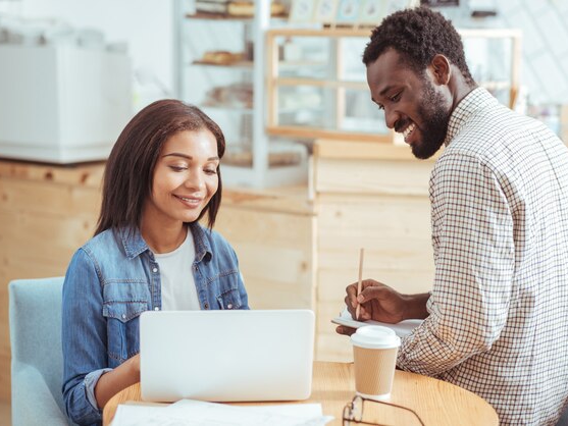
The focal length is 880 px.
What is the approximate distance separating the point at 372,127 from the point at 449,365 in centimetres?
155

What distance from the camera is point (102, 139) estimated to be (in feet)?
12.3

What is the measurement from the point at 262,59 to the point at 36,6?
1729mm

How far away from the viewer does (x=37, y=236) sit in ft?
12.1

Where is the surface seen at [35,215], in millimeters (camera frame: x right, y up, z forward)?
(-1048, -11, 3694)

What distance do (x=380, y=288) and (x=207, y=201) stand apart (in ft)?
1.35

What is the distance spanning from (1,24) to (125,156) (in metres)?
2.21

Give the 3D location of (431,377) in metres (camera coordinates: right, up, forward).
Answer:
(0.28, -0.31, 1.67)

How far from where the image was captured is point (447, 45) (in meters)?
1.79

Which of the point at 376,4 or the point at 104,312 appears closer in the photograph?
the point at 104,312

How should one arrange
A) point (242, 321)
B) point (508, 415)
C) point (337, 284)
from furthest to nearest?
point (337, 284)
point (508, 415)
point (242, 321)

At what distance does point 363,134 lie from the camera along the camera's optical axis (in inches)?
119

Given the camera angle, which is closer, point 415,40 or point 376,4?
point 415,40

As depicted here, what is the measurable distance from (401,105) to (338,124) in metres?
1.41

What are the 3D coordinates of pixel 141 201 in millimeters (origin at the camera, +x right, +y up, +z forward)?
(-297, 24, 1825)

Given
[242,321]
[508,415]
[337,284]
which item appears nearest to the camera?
[242,321]

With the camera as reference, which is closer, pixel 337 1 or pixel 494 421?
pixel 494 421

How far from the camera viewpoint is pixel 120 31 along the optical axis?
4.79 m

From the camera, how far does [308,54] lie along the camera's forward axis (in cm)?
330

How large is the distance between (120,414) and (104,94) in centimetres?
251

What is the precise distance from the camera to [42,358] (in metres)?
2.03

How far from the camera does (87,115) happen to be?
144 inches

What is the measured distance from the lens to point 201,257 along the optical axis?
6.12ft
